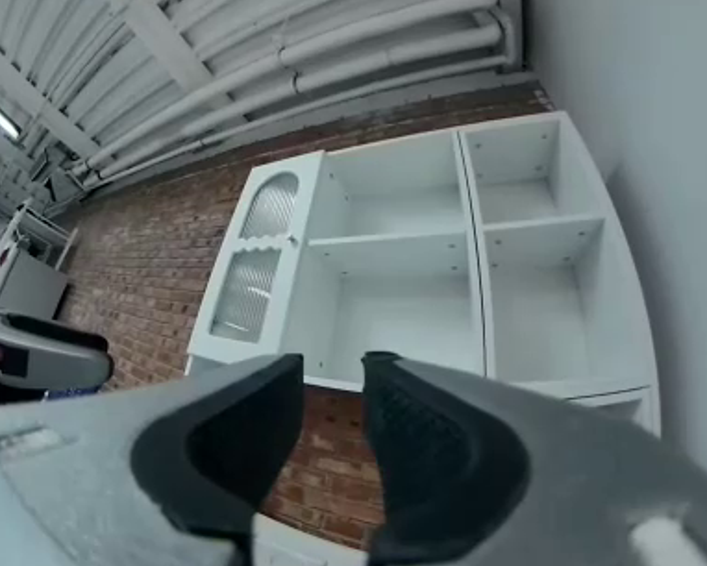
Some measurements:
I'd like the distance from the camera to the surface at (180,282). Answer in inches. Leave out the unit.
51.8
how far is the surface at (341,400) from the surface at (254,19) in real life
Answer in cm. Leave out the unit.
193.7
